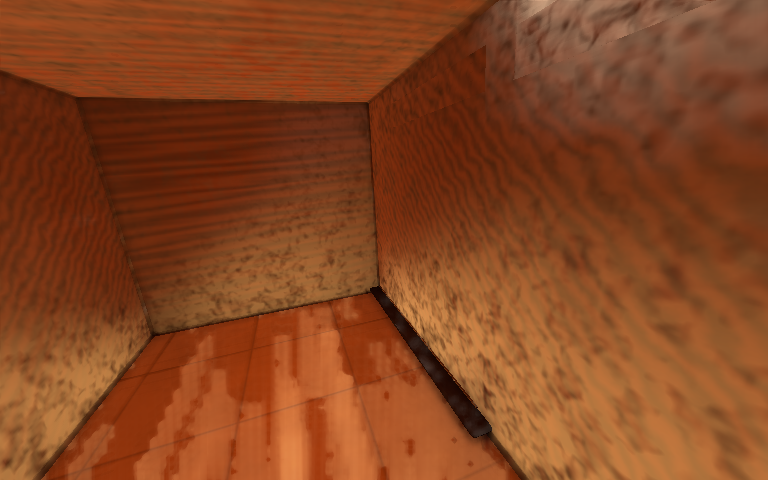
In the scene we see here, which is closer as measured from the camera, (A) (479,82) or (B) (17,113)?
(A) (479,82)

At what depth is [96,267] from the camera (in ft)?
2.69

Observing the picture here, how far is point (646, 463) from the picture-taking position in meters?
0.32

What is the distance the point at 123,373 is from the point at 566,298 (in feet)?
4.03

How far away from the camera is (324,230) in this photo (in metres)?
1.18

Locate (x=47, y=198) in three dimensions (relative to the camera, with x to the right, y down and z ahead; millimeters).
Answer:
(-847, -104, 687)

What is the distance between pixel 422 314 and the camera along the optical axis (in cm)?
88.5

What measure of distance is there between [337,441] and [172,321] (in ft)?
2.85

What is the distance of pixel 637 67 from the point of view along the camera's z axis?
279 mm

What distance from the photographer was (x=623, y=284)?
318 millimetres

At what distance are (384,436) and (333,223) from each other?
0.80 m

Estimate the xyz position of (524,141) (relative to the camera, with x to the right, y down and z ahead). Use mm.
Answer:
(217, -152, 422)

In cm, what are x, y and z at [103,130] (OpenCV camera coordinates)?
(-89.8, -35.1, 87.4)

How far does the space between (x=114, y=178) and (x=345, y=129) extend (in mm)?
807

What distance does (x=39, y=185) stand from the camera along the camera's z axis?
0.67 m

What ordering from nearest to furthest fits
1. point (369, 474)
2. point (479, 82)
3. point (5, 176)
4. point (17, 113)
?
1. point (479, 82)
2. point (369, 474)
3. point (5, 176)
4. point (17, 113)

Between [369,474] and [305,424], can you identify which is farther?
[305,424]

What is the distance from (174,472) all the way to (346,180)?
38.83 inches

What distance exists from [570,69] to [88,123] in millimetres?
1282

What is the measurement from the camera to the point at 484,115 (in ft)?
1.63

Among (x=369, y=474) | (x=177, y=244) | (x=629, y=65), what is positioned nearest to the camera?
(x=629, y=65)

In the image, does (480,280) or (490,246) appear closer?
(490,246)

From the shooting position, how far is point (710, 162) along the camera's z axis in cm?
24.0
